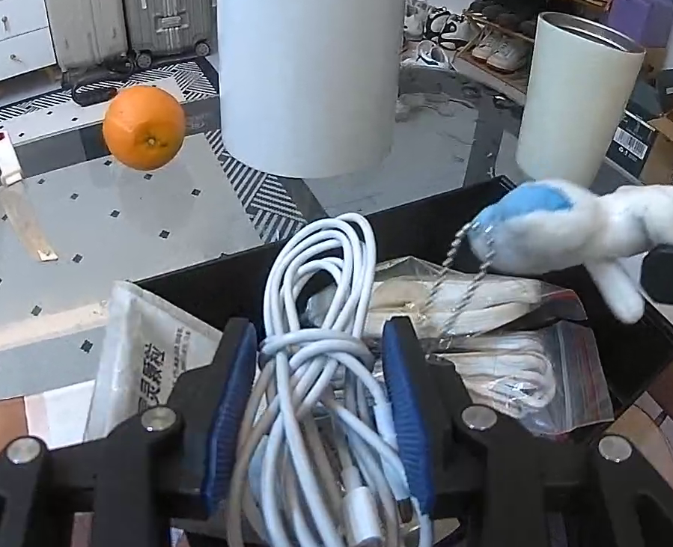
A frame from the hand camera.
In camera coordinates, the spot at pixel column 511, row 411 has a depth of 14.4 centimeters.
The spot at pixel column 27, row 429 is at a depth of 17.3 centimeters.
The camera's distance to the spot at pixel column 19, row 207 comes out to 28.3 centimeters.
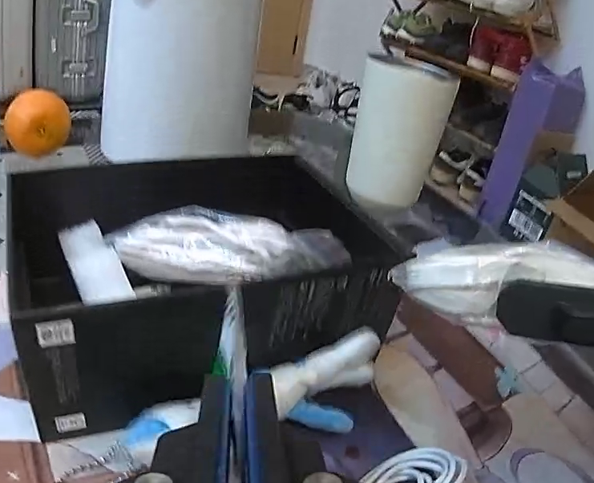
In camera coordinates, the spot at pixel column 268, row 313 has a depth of 19.7 centimeters.
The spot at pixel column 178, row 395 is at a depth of 19.8 centimeters.
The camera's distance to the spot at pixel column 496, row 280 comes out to 15.1 centimeters.
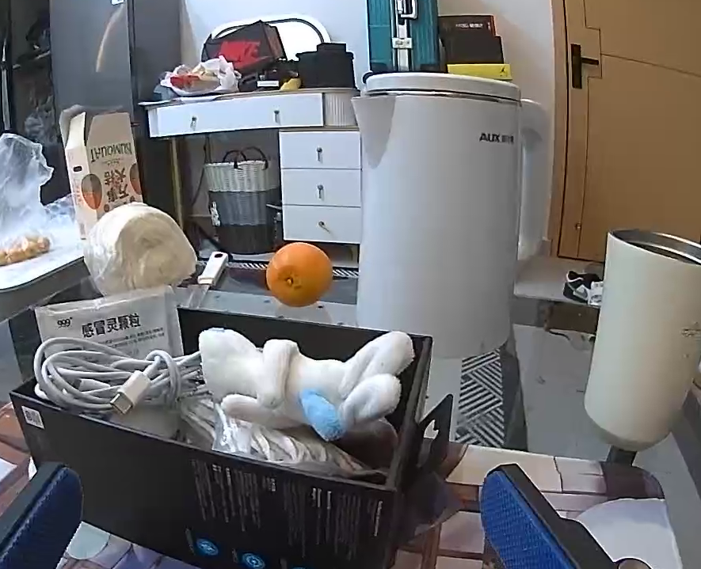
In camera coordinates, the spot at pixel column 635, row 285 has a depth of 24.3 centimeters.
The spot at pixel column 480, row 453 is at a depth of 27.0 centimeters.
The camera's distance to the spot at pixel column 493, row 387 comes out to 34.8 centimeters.
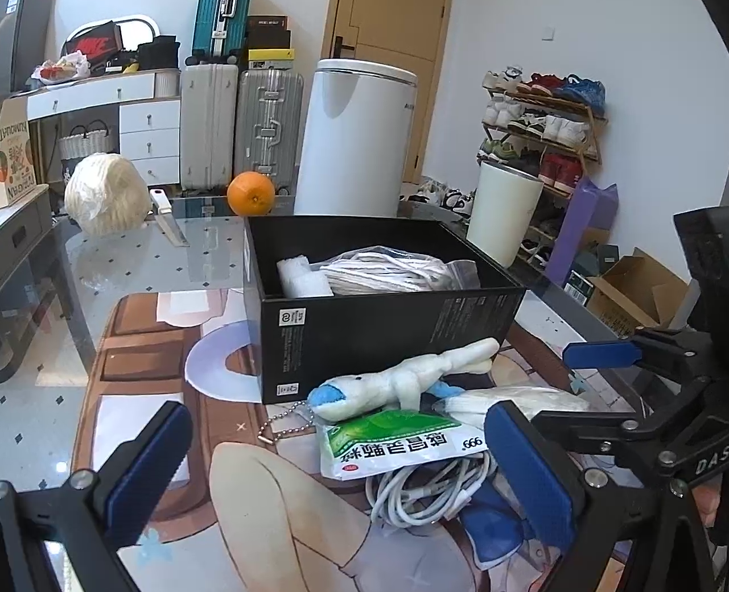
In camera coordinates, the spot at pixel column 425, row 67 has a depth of 221.6 centimeters.
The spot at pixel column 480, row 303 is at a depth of 21.3 centimeters.
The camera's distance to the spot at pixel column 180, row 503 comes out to 12.8 centimeters.
